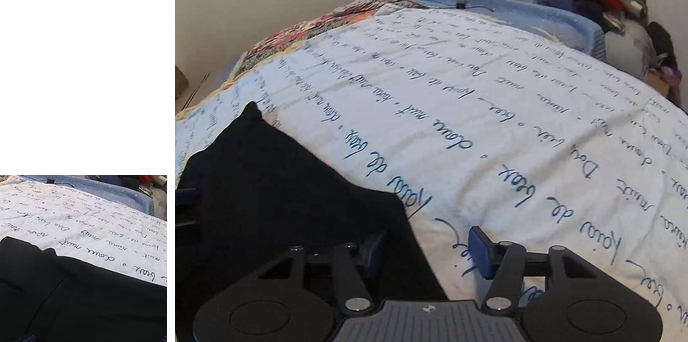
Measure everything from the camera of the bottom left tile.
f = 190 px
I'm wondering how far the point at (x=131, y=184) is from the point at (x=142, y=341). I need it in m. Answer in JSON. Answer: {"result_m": 1.831}
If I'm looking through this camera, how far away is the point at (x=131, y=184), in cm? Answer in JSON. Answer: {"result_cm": 176.1}
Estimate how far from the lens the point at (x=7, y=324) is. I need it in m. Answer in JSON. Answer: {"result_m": 0.150}
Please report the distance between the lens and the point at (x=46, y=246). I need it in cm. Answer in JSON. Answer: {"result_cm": 30.2}
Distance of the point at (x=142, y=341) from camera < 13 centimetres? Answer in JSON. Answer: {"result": false}
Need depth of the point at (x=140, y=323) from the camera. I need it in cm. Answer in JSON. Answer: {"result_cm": 18.9}
